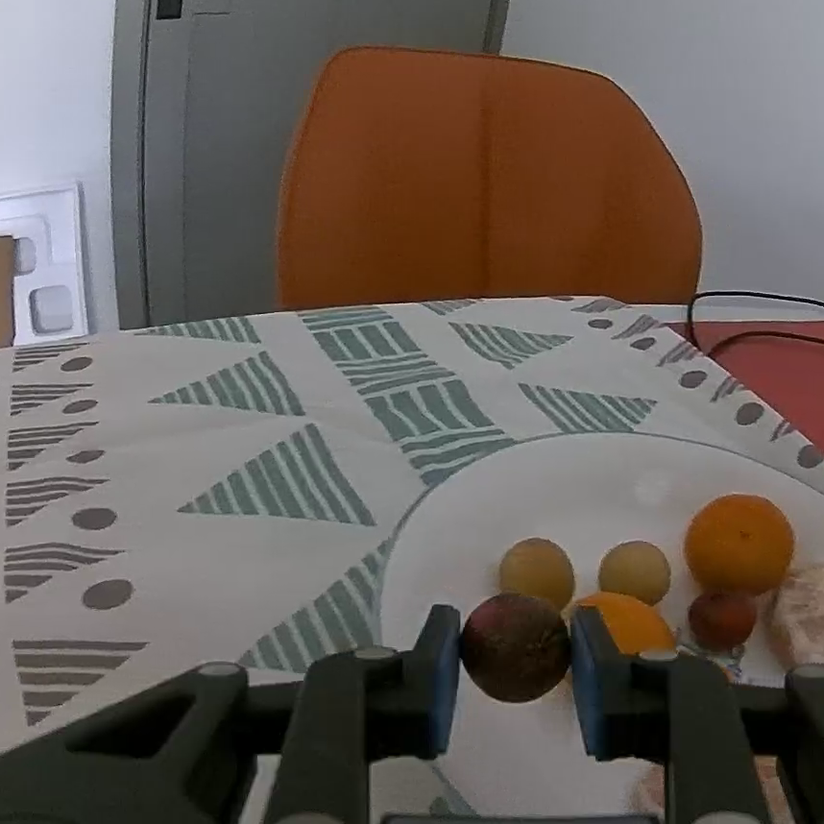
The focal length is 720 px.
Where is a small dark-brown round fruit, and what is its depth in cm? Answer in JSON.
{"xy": [513, 634], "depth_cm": 13.1}
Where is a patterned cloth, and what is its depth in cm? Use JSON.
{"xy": [6, 543], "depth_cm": 22.0}
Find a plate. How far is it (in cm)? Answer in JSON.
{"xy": [587, 491], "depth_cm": 27.8}
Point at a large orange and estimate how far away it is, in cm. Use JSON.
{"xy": [737, 539], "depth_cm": 25.4}
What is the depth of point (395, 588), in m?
0.21
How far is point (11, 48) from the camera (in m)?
0.98
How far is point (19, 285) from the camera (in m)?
1.24
